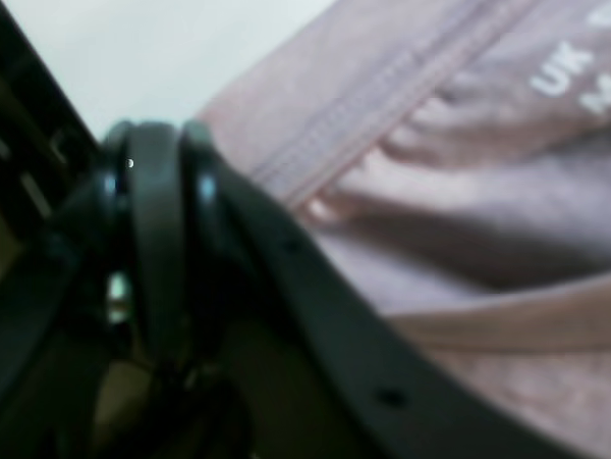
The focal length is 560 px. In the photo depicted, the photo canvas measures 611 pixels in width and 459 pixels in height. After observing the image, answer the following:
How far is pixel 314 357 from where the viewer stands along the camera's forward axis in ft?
0.212

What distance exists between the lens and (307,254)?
0.082 m

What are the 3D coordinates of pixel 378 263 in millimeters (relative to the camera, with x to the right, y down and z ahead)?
(17, 9, 152)

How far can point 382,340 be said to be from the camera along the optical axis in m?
0.068

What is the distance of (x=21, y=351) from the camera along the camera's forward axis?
59 mm

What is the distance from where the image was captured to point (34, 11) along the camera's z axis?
0.490 ft

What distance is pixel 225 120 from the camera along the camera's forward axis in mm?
148

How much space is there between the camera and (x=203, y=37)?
0.149 metres

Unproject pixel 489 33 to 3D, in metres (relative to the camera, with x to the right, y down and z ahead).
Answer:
(0.044, -0.049, 0.152)

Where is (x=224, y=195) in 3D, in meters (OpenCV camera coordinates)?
(-0.014, -0.006, 0.094)

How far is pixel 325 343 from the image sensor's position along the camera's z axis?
6.5cm

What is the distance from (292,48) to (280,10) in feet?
0.037

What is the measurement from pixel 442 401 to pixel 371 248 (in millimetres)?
92

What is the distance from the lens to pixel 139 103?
0.148 meters

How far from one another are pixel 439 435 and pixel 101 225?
5.7cm
